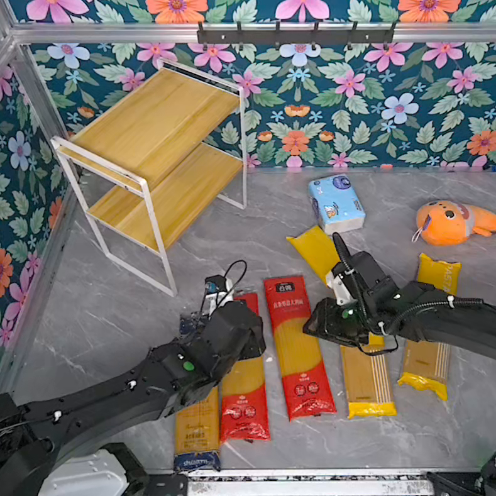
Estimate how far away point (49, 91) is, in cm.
107.9
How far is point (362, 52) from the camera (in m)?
1.011
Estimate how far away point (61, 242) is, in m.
1.114
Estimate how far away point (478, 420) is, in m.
0.843
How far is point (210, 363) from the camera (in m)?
0.647
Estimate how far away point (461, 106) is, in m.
1.117
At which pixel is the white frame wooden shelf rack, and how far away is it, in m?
(170, 147), 0.815 m
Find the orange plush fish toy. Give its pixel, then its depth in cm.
(442, 222), 101.8 cm
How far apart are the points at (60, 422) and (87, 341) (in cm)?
50.4
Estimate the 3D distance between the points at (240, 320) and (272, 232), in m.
0.477
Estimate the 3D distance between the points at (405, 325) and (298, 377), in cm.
29.4
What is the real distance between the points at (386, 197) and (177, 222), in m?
0.547
